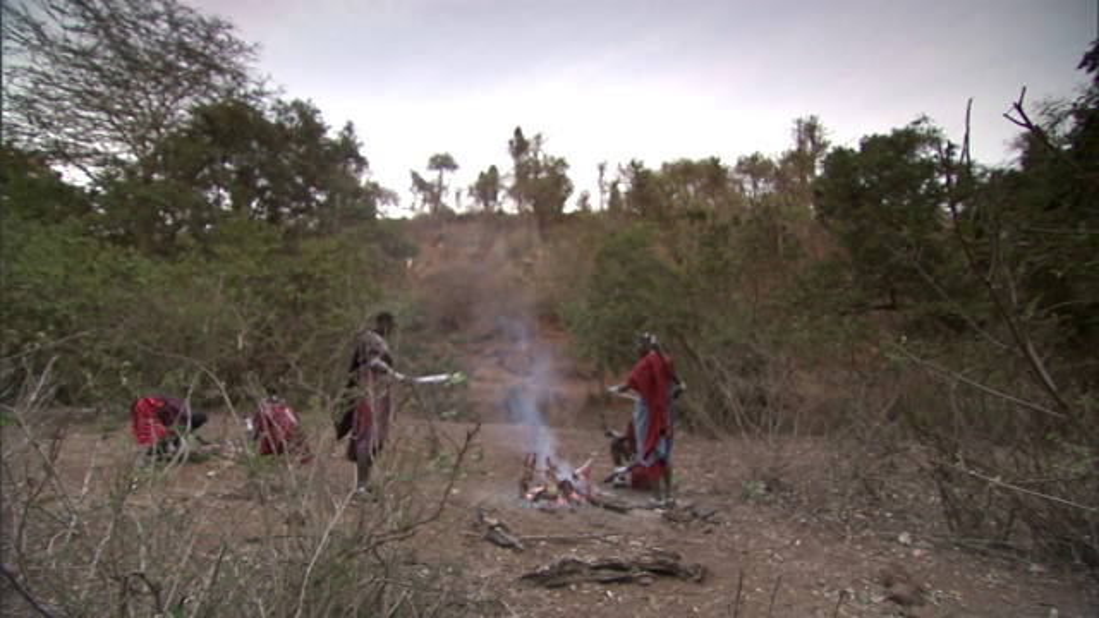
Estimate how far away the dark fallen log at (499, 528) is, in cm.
446.1
